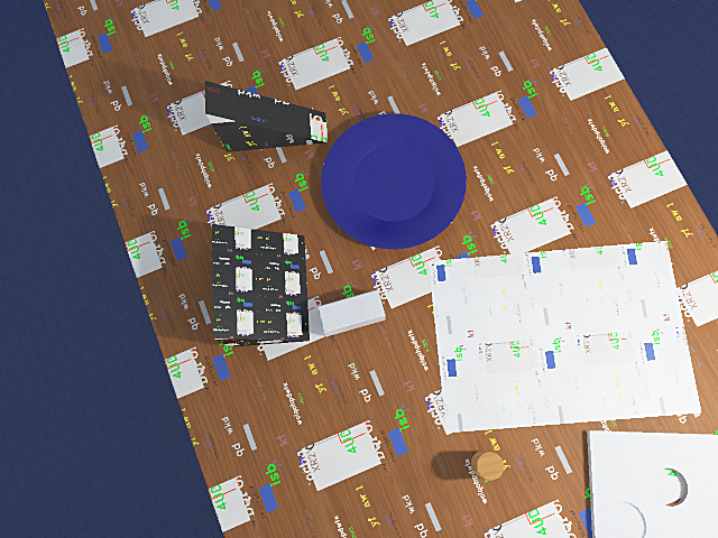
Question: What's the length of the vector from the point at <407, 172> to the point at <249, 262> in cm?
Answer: roughly 23.7 cm

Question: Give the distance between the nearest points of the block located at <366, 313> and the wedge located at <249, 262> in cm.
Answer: roughly 1.5 cm

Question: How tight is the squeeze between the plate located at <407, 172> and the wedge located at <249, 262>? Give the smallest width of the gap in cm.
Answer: roughly 4.4 cm

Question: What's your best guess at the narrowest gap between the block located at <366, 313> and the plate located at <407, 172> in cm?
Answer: roughly 5.6 cm

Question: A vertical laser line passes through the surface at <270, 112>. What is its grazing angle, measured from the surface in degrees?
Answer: roughly 51°

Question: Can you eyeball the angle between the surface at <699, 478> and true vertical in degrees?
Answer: roughly 90°

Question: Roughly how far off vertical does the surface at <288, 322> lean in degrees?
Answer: roughly 53°

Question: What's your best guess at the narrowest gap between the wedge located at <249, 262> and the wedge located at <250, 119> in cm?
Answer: roughly 12.5 cm

